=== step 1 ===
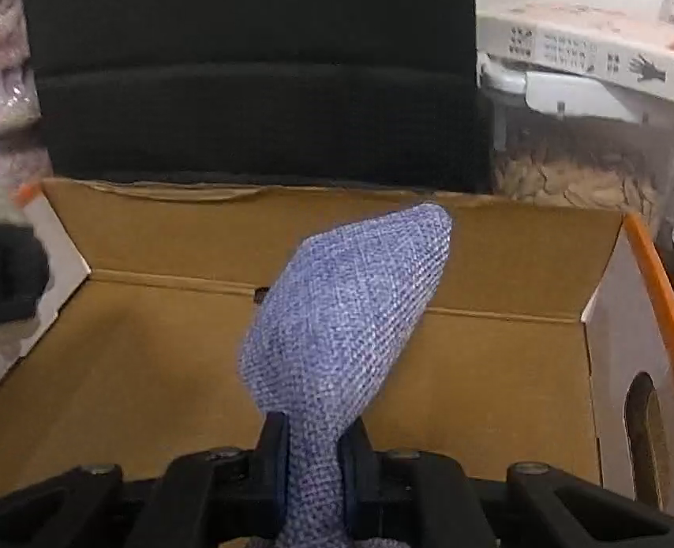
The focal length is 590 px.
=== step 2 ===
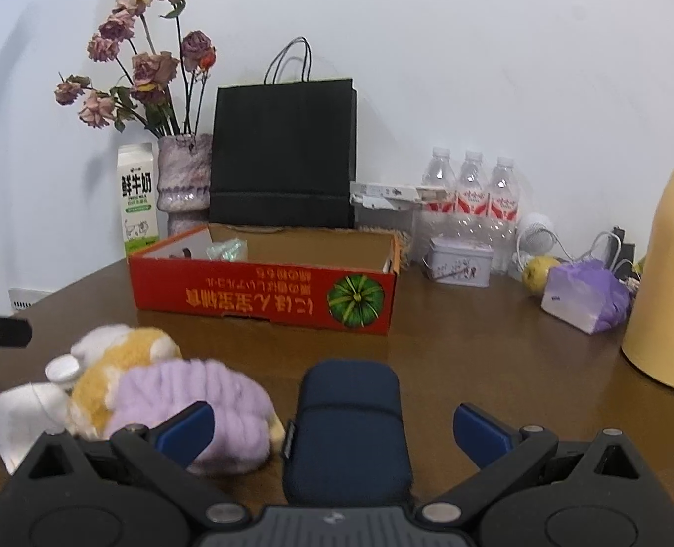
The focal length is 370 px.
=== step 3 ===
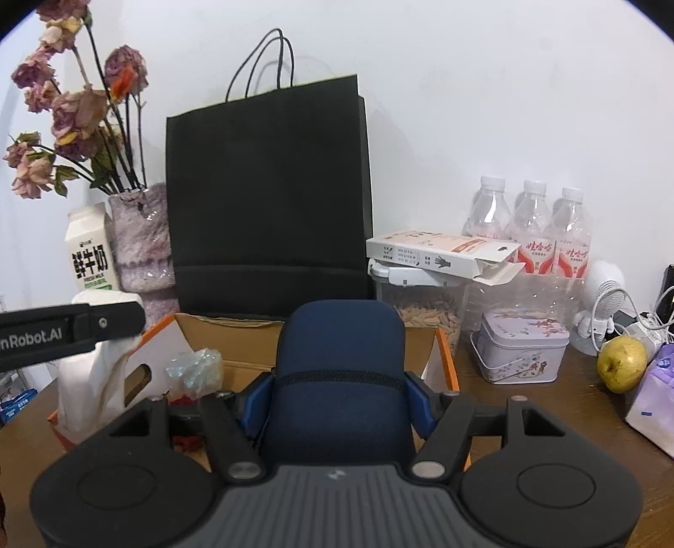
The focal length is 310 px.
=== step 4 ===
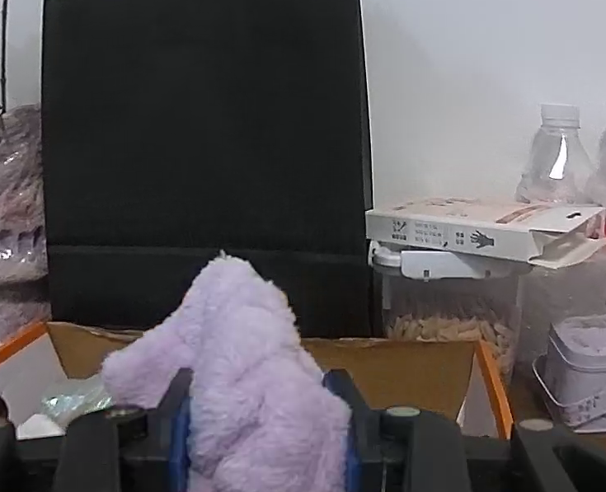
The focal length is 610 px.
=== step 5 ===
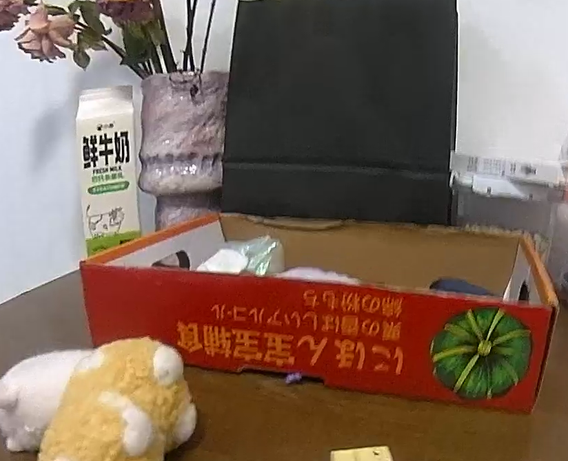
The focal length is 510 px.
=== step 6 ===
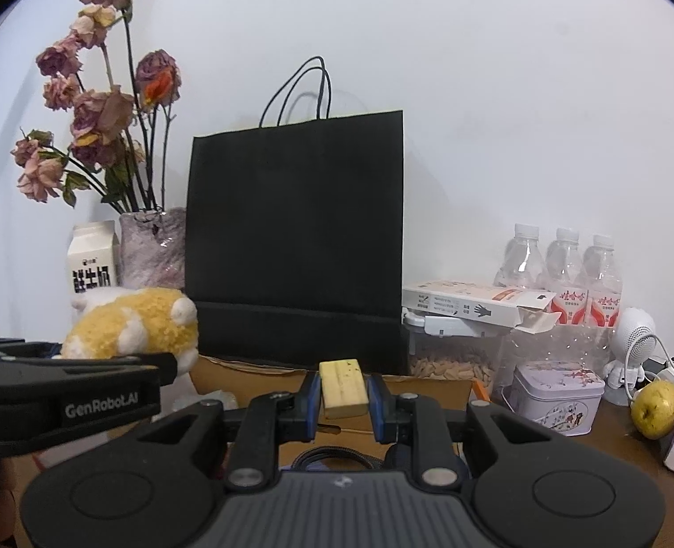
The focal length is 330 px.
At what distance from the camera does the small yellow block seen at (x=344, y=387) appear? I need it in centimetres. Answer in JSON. {"value_cm": 13.7}
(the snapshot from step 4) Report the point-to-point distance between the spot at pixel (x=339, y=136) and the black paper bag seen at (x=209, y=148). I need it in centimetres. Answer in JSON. {"value_cm": 9.4}
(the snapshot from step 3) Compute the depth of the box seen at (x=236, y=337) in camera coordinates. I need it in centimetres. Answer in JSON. {"value_cm": 36.4}
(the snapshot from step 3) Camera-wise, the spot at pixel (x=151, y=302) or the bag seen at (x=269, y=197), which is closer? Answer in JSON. {"value": "bag seen at (x=269, y=197)"}
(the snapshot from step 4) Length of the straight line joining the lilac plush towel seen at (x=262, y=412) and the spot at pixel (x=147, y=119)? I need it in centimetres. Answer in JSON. {"value_cm": 36.2}
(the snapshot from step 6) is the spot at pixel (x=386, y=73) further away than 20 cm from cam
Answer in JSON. {"value": true}
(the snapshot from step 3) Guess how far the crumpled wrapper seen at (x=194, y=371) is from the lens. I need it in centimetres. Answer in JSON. {"value_cm": 28.9}
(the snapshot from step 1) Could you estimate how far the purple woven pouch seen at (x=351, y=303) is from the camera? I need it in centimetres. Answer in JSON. {"value_cm": 13.9}
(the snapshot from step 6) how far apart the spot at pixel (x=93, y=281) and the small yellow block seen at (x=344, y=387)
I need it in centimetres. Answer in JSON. {"value_cm": 39.8}
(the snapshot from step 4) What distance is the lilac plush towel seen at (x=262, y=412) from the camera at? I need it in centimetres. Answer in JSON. {"value_cm": 10.7}
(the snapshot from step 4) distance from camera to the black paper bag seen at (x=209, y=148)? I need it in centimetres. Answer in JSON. {"value_cm": 42.5}
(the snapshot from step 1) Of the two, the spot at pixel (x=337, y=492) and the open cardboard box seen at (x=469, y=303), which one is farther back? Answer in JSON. {"value": "open cardboard box seen at (x=469, y=303)"}
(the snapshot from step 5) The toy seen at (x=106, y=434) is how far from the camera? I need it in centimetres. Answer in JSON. {"value_cm": 18.3}
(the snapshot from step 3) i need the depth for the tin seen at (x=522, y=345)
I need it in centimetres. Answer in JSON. {"value_cm": 30.0}
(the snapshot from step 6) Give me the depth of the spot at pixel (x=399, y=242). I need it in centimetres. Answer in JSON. {"value_cm": 30.1}
